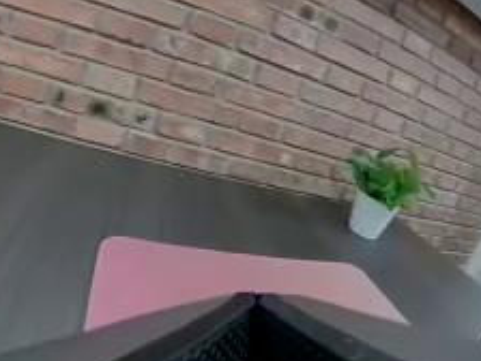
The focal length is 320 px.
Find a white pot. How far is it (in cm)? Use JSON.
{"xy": [370, 218], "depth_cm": 71.9}
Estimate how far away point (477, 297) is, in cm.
58.7
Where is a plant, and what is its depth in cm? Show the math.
Position in the image: (385, 175)
Edges: (377, 153), (404, 210)
Apparent size = √((404 - 377)² + (210 - 153)²) = 63 px
True size ≈ 14.6 cm
Distance from the camera = focal length · true size / apparent size = 320 · 14.6 / 63 = 74.2 cm
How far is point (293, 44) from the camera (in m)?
0.75
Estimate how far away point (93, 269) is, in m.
0.34
